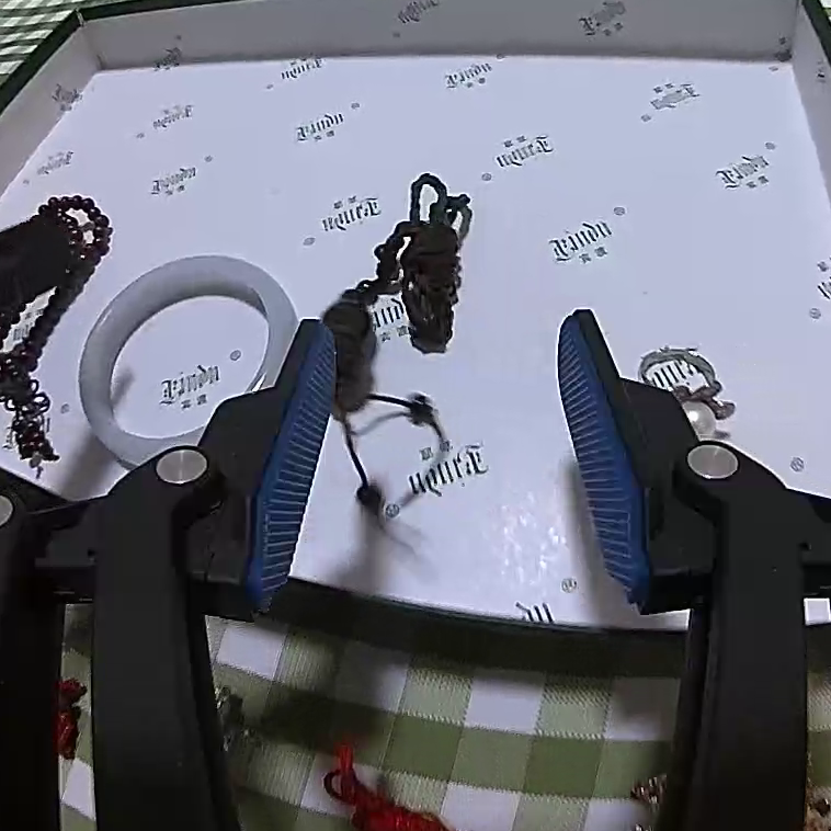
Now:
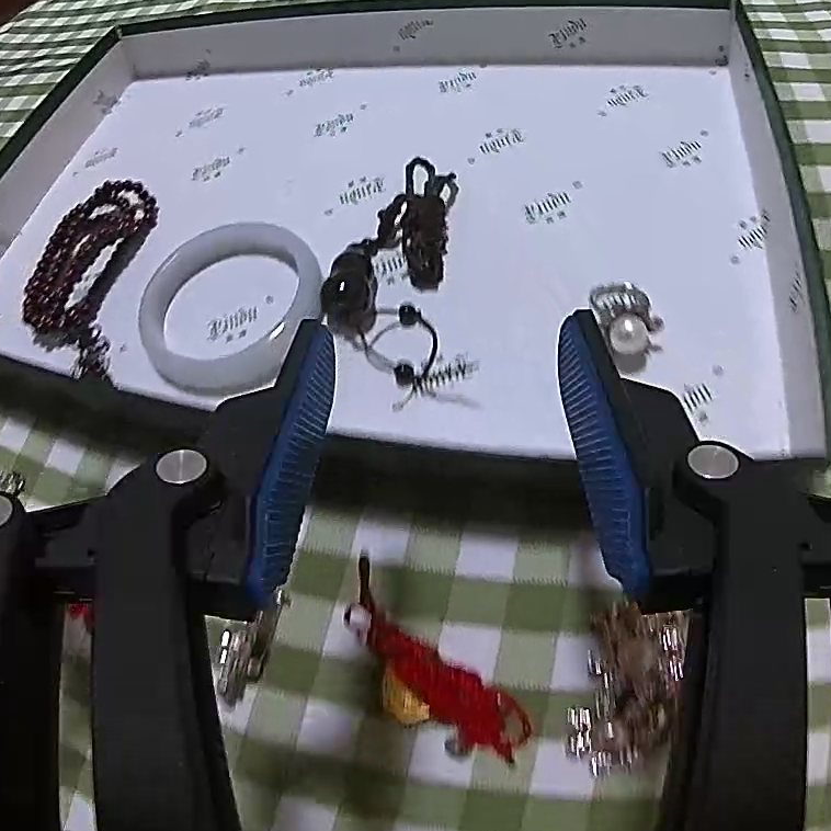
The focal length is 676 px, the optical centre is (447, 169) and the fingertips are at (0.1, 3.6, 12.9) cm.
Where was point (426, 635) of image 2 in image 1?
[427, 804]
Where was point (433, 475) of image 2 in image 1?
[435, 623]
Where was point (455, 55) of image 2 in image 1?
[467, 43]
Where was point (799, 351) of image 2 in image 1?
out of view
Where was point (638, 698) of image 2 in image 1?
out of view
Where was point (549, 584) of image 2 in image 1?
[580, 740]
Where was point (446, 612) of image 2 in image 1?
[452, 773]
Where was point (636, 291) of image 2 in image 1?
[698, 360]
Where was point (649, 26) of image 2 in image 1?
[698, 11]
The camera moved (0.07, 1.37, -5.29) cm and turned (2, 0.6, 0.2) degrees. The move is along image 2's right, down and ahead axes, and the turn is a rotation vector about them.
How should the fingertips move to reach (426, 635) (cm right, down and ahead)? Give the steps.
Same point in image 1: (427, 804)
Lens distortion: too large to triangulate
Depth by eye ≈ 14.1 cm
Right of the camera ≈ -0.5 cm
Down from the camera ≈ 11.8 cm
Offset = (right, down, depth) − fingertips = (-0.5, 11.8, 14.1) − (0.1, 3.6, 12.9) = (-0.6, 8.2, 1.2) cm
Between the fingers? no
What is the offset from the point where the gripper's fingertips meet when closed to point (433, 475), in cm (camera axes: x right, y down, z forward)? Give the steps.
Same point in image 1: (435, 623)
Lens distortion: too large to triangulate
Depth by eye ≈ 16.2 cm
Right of the camera ≈ -0.4 cm
Down from the camera ≈ 7.9 cm
Offset = (right, down, depth) − fingertips = (-0.4, 7.9, 16.2) − (0.1, 3.6, 12.9) = (-0.5, 4.3, 3.3) cm
Between the fingers? no
